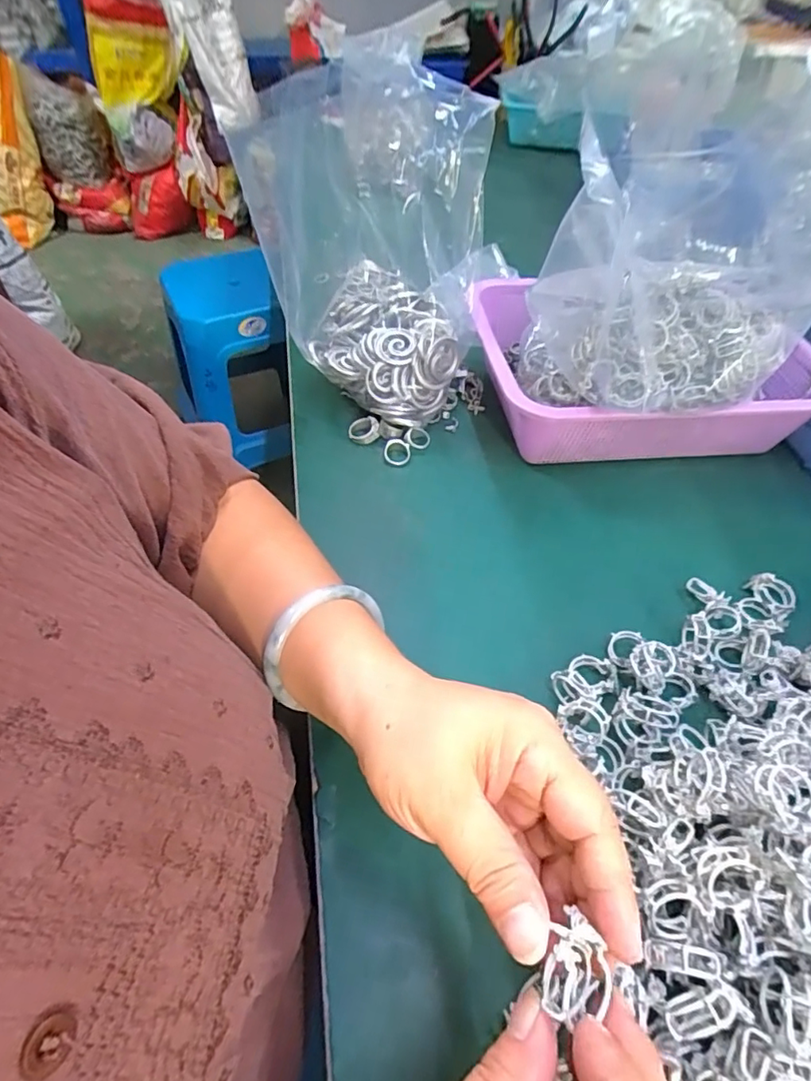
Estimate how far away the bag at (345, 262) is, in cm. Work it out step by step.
Edges: (389, 56), (391, 425)
Physical size ≈ 31.5 cm
Apparent size = √((391 - 389)² + (425 - 56)²) = 369 px
Focal length ≈ 540 px
Distance from the camera = focal length · physical size / apparent size = 540 · 31.5 / 369 = 46.1 cm
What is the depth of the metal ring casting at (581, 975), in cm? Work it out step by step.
Edges: (571, 906), (571, 1031)
Physical size ≈ 4.0 cm
Apparent size = 1031 - 906 = 125 px
Distance from the camera = focal length · physical size / apparent size = 540 · 4.0 / 125 = 17.3 cm
